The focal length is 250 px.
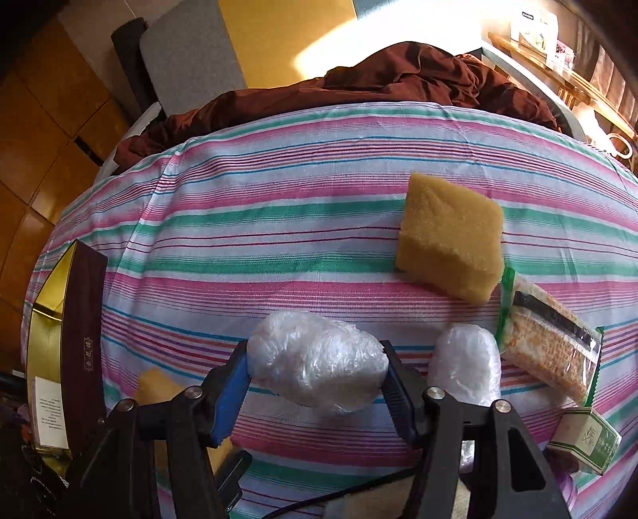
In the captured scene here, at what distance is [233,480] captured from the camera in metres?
0.098

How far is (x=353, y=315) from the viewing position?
14.2cm

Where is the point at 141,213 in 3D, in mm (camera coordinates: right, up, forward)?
(-212, 81, 241)

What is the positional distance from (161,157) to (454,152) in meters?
0.371

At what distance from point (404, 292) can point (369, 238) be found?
0.142ft

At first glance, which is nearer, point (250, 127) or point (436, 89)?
point (250, 127)

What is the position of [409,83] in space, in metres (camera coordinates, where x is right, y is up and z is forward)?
(0.145, 0.295, 0.262)

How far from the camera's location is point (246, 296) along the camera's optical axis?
162mm

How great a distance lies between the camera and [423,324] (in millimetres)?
130

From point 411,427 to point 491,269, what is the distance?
0.087m

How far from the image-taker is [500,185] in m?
0.150

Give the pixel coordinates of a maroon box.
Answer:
[76, 343]

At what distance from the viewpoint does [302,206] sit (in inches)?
7.14

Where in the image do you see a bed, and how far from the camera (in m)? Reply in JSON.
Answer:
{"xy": [247, 208], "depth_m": 0.194}

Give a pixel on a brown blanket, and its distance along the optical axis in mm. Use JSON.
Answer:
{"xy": [398, 88], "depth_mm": 236}

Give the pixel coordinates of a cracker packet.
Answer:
(545, 339)

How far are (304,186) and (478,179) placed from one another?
0.147 metres

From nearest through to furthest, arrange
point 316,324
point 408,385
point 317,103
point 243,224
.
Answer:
point 408,385, point 316,324, point 243,224, point 317,103

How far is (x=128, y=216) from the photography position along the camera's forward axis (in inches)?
9.84

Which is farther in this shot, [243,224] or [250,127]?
[250,127]

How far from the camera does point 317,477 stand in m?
0.107
